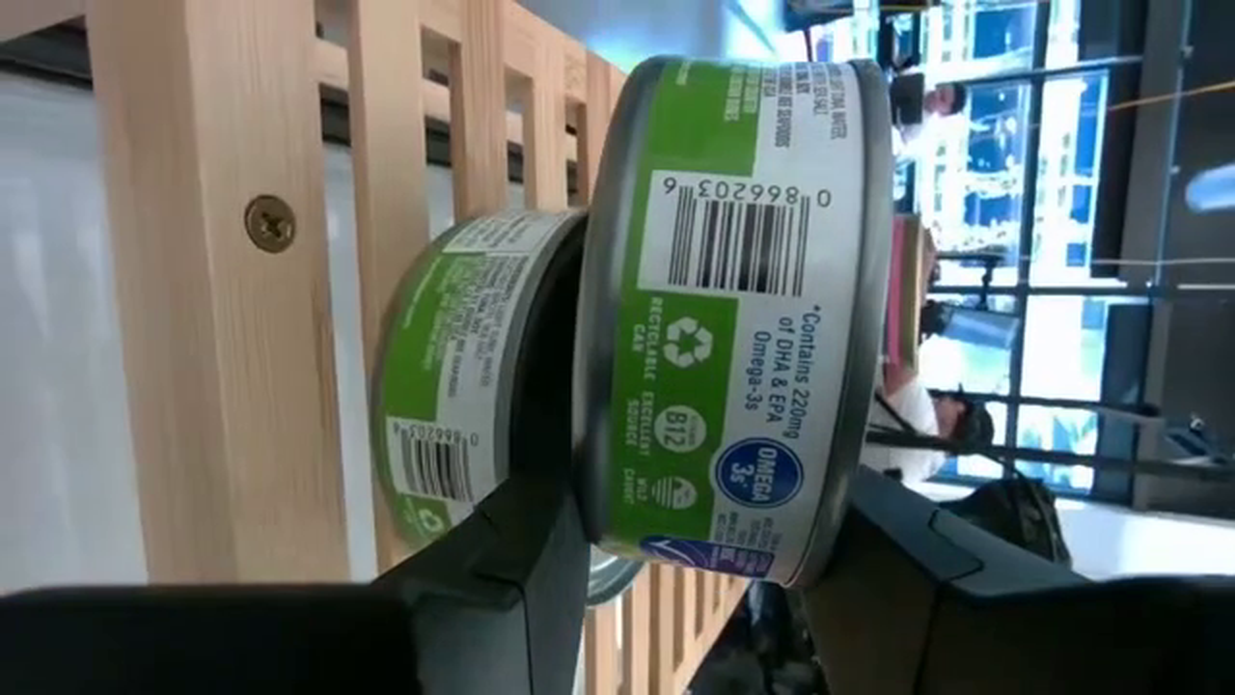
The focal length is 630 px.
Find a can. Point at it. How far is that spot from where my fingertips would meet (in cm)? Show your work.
Where the fingertips would meet: at (681, 463), depth ~ 11.0 cm
Can: at (740, 253), depth ~ 6.8 cm
Forward = object depth - fingertip depth = 6.8 - 11.0 = -4.2 cm
Right of the fingertips ~ 0.3 cm
Down from the fingertips ~ -3.0 cm
Straight-line distance = sqrt(forward**2 + right**2 + down**2) = sqrt((-4.2)**2 + 0.3**2 + (-3.0)**2) = 5.2 cm
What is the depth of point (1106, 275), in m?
3.573
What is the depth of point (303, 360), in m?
0.104
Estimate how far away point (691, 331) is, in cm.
6.8
